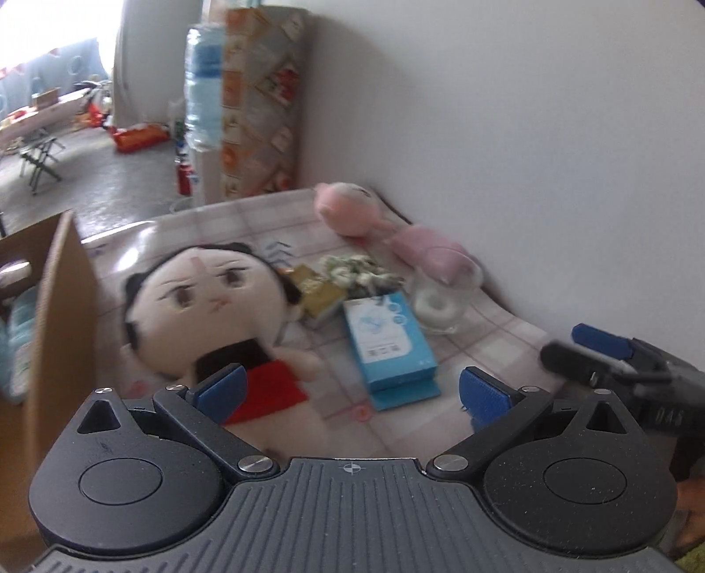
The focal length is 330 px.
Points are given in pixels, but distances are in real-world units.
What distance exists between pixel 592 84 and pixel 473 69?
0.172 m

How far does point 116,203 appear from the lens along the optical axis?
47.27 inches

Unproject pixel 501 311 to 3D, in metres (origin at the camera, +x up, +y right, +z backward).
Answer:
(-0.027, 0.187, -0.390)

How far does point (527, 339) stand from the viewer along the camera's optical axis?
343mm

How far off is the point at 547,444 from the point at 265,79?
2.499ft

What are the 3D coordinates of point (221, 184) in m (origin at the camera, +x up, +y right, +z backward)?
(0.320, -0.400, -0.910)

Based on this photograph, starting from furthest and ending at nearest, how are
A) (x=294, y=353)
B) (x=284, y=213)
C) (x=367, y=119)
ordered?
1. (x=367, y=119)
2. (x=284, y=213)
3. (x=294, y=353)

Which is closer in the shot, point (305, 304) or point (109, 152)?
point (305, 304)

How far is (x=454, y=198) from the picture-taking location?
0.456 meters

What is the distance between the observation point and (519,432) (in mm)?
68

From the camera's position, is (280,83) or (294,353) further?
(280,83)

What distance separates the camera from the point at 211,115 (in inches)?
31.28

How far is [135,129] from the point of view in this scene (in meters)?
1.635

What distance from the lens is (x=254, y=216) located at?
1.573ft

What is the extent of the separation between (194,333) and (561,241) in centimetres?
38.4

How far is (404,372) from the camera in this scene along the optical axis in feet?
0.946

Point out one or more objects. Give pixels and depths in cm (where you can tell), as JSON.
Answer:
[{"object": "cardboard box", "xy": [61, 318]}, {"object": "black-haired plush doll", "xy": [206, 303], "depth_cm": 22.3}, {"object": "checkered cloth", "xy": [506, 334], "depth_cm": 35.4}]

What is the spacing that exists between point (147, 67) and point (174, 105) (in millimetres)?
399
